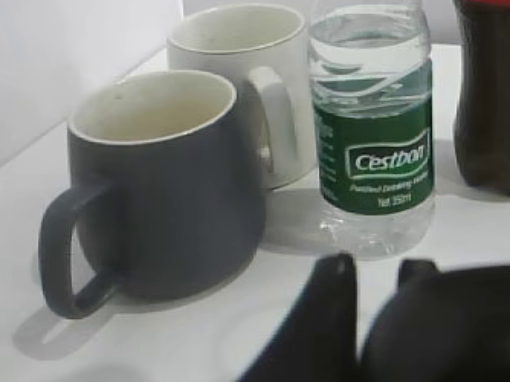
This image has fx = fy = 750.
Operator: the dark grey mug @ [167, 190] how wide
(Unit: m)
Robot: 0.098
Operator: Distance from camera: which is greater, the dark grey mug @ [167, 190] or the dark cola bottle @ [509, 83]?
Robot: dark cola bottle
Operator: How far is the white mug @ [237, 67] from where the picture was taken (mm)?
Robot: 404
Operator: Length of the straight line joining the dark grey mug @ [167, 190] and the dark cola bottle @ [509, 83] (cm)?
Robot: 18.1
